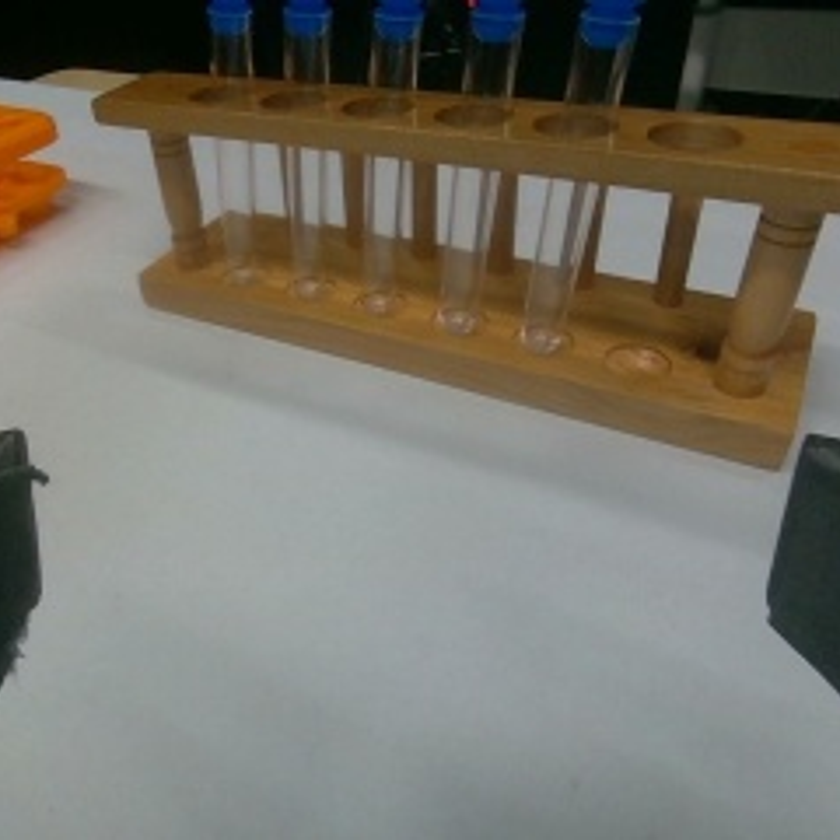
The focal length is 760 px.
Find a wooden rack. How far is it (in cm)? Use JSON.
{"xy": [677, 369], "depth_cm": 23.2}
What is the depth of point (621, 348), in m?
0.244
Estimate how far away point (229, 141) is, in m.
0.261
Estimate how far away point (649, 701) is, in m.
0.168
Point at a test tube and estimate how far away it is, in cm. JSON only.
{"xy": [491, 47], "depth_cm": 20.5}
